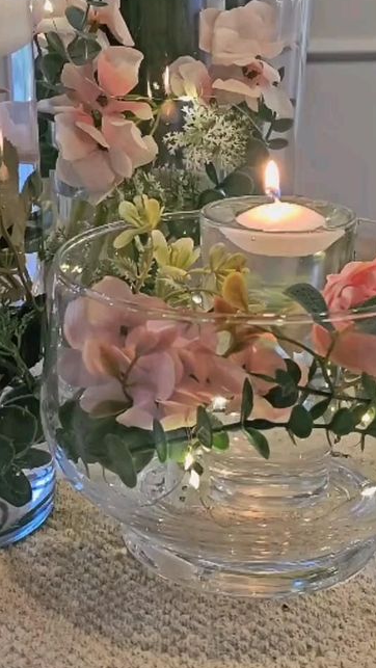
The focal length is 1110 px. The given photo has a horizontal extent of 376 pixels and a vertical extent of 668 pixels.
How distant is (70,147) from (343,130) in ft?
5.23

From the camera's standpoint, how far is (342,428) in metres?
0.45

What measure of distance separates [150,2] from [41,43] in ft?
0.22

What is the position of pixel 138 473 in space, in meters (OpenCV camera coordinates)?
(-0.02, 0.06, 0.47)

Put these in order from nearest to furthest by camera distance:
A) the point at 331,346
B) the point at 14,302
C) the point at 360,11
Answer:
1. the point at 331,346
2. the point at 14,302
3. the point at 360,11

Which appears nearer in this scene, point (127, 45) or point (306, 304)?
point (306, 304)

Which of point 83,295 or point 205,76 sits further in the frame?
point 205,76

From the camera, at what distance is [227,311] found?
16.8 inches

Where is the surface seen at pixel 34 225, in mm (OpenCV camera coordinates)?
(-74, -52, 530)

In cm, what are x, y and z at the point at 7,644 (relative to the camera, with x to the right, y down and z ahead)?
(-8, 13, 47)

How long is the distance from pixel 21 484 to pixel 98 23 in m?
0.24

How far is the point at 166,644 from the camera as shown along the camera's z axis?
18.6 inches

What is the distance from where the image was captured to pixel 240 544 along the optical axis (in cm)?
50

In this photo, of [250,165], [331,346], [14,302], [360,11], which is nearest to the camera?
[331,346]

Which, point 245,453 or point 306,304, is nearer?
point 306,304

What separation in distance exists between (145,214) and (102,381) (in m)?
0.11

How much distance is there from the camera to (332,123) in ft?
6.83

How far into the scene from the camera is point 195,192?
0.64 metres

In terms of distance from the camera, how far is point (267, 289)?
503 millimetres

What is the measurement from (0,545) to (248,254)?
19cm

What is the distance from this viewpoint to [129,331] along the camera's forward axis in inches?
17.0

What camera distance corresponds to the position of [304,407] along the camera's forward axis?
0.44 metres

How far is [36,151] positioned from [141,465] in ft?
0.54
